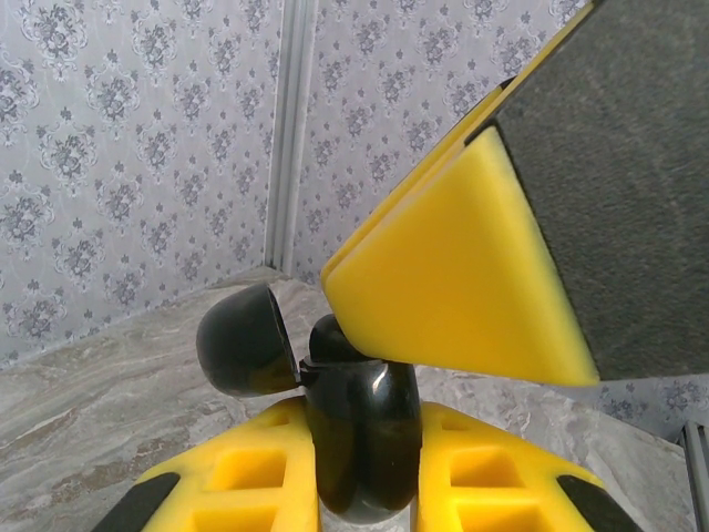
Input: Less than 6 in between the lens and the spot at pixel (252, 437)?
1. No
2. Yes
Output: 2
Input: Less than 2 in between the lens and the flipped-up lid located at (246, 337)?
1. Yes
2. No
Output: 2
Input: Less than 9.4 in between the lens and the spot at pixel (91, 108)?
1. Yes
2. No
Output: 2
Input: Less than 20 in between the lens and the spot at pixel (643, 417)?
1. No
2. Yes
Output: 1
